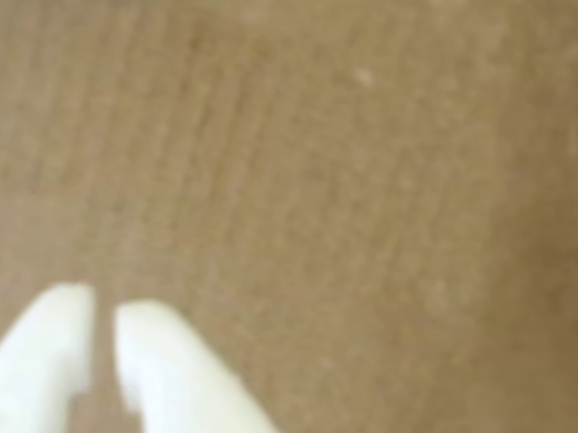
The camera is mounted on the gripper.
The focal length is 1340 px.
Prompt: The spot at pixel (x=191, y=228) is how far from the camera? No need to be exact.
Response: About 20 centimeters.

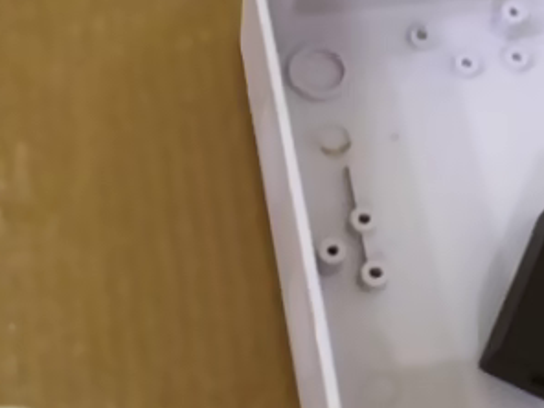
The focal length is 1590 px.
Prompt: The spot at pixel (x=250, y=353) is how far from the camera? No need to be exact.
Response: About 28 centimeters.

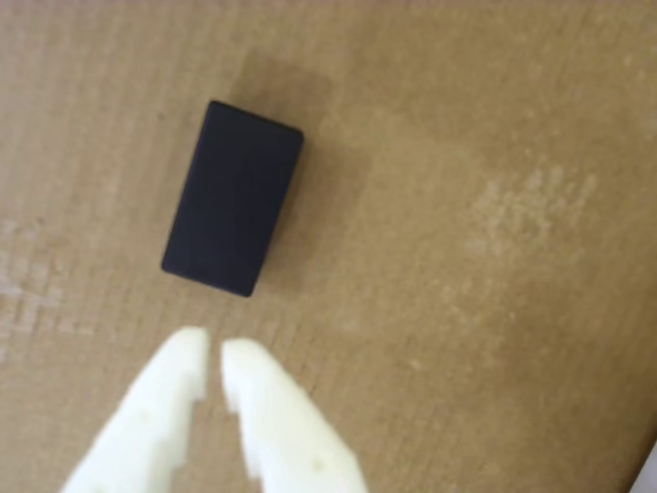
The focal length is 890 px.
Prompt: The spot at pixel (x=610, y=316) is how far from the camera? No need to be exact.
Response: About 21 centimeters.

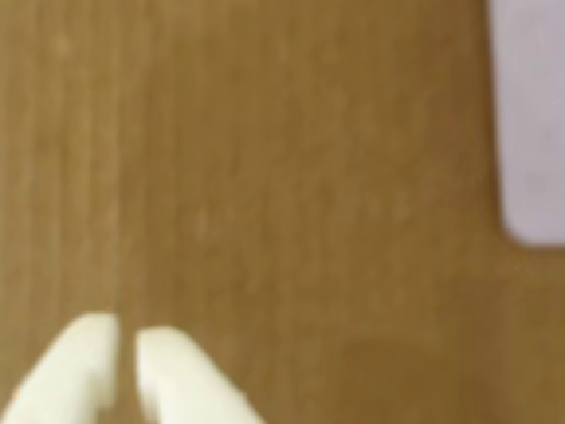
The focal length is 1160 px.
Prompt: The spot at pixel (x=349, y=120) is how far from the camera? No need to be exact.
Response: About 17 centimeters.

